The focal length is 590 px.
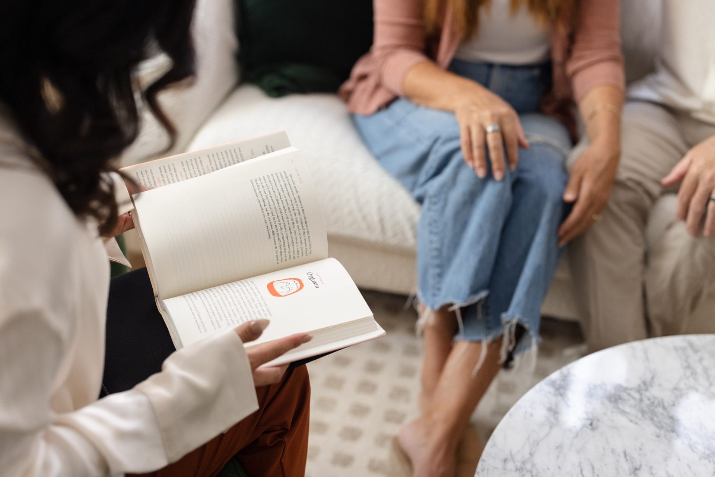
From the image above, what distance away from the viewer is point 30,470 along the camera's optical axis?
0.45m

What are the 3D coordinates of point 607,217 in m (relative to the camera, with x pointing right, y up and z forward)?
(0.49, 0.04, 1.16)

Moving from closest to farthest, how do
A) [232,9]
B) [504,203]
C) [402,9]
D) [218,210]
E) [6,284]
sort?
1. [6,284]
2. [218,210]
3. [504,203]
4. [402,9]
5. [232,9]

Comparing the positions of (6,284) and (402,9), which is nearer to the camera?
(6,284)

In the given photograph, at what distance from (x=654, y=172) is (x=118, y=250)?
1.00 metres

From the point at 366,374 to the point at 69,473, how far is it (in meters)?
0.89

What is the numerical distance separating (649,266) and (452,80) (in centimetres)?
54

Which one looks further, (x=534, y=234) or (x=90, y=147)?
(x=534, y=234)

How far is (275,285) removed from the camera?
0.69 metres

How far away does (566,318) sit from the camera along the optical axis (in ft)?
4.38

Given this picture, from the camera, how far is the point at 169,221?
2.30 feet

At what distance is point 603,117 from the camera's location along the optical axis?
3.93 ft

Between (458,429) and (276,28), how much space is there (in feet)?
3.37

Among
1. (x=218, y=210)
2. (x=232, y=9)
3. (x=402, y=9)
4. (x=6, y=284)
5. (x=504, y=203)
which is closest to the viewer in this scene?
(x=6, y=284)

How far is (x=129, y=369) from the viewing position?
0.67 m

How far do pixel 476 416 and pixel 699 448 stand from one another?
0.59m

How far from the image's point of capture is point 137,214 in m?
0.71

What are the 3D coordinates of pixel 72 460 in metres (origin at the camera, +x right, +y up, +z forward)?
(-0.23, -0.18, 0.48)

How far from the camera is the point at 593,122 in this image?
121 cm

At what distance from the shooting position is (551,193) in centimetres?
107

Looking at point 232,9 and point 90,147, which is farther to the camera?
point 232,9

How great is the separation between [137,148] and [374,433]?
81 cm

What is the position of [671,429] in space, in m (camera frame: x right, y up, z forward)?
(0.36, -0.22, 0.68)
